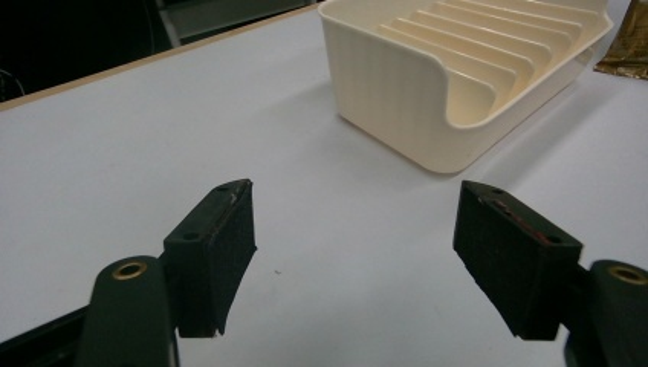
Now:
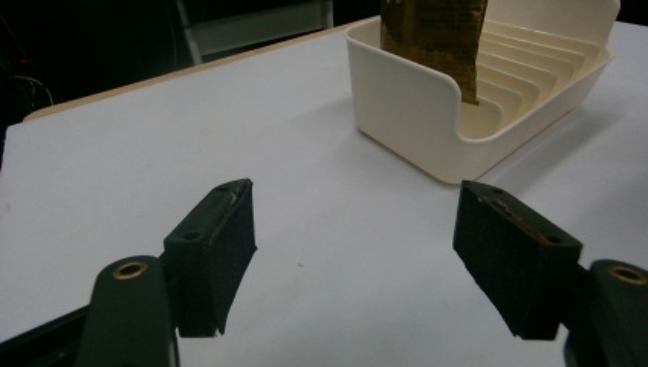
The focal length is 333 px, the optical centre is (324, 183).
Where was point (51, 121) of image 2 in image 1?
[3, 119]
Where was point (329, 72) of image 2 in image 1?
[308, 53]
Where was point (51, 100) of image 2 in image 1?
[22, 91]
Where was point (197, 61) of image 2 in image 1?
[176, 45]
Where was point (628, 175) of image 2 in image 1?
[629, 155]
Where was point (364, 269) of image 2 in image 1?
[348, 275]
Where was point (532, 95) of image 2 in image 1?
[526, 73]
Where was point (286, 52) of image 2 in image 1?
[262, 33]
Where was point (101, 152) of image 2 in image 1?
[60, 152]
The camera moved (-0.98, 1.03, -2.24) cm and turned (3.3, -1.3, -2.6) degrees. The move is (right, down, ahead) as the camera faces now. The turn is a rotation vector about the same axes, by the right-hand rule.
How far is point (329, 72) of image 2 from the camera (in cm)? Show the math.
Match in image 1: (308, 53)
Lens distortion: small
Without the rotation = (308, 53) rotated by (-3.3, 1.3, 2.6) degrees = (321, 74)
Parallax in x = 321 − 329 = -8 px, too small to triangulate
Estimated depth ≈ 42.9 cm
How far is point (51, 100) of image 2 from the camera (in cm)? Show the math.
Match in image 1: (22, 91)
Lens distortion: small
Without the rotation = (22, 91) rotated by (-3.3, 1.3, 2.6) degrees = (44, 100)
Parallax in x = 44 − 51 = -7 px, too small to triangulate
Estimated depth ≈ 149.5 cm
